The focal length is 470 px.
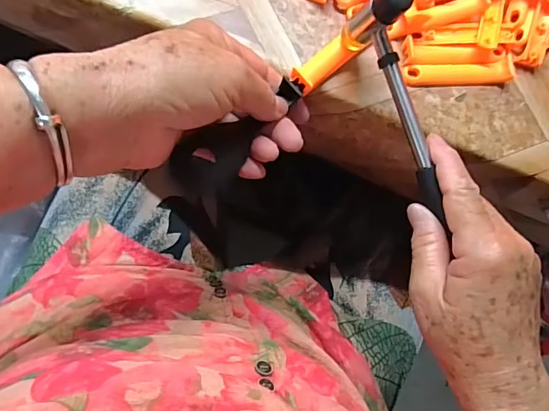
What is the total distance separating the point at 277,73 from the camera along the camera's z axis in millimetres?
313

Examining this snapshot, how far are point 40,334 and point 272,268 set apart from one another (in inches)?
8.69

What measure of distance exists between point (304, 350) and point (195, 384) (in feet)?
0.539

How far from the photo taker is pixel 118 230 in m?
0.413

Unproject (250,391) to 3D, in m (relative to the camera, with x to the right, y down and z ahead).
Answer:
(-0.011, 0.089, 0.216)

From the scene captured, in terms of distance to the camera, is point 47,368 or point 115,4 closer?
point 47,368

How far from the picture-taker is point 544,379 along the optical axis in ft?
0.833

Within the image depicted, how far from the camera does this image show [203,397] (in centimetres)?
20.3

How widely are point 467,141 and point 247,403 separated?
23.1 cm

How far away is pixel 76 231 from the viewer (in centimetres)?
41.4

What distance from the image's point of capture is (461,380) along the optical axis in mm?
256

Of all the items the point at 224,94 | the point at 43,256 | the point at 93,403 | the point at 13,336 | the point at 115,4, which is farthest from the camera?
the point at 43,256

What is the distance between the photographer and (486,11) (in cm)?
33.8

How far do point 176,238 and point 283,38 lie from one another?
213mm

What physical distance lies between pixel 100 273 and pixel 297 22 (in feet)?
0.837

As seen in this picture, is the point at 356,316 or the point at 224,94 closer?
the point at 224,94

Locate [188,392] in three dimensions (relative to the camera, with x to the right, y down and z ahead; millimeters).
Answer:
(-38, 84, 202)

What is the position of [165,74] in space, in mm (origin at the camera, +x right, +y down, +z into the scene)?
(-51, -60, 225)

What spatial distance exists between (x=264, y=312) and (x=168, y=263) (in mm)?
102

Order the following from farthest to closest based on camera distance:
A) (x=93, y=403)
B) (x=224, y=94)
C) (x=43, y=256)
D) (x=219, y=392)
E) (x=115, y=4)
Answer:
(x=43, y=256) > (x=115, y=4) > (x=224, y=94) > (x=219, y=392) > (x=93, y=403)

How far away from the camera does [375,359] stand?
17.02 inches

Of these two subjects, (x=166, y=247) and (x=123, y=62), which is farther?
(x=166, y=247)

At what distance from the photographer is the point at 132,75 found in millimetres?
220
